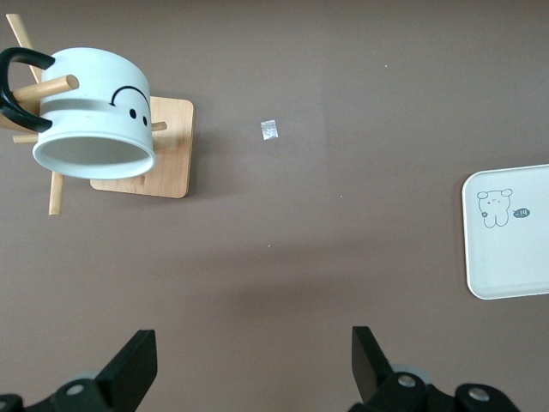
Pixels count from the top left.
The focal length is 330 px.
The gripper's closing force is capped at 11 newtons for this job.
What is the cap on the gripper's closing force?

11 newtons

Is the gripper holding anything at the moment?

No, the gripper's black fingers are apart and not holding anything.

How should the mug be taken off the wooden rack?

Grip it firmly by the handle or body and ease it off the peg gently so the rack doesn't tip over.

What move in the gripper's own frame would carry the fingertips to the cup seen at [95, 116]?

135 mm left; 128 mm up; 111 mm forward

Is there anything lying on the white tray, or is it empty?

The tray is empty, with just a printed design on its surface.

